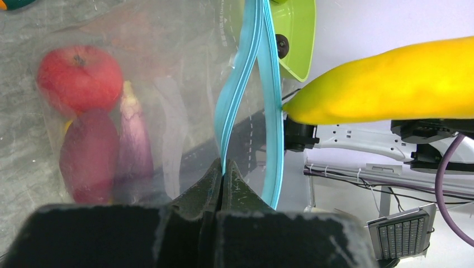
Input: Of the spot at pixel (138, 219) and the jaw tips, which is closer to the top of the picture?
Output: the jaw tips
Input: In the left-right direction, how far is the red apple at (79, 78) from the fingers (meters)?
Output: left 0.182 m
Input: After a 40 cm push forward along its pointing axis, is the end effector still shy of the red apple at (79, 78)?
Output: no
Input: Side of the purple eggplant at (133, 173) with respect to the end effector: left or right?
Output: left
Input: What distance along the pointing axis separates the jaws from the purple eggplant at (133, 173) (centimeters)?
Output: 9.0 cm
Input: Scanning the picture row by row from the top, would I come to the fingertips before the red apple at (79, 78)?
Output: no
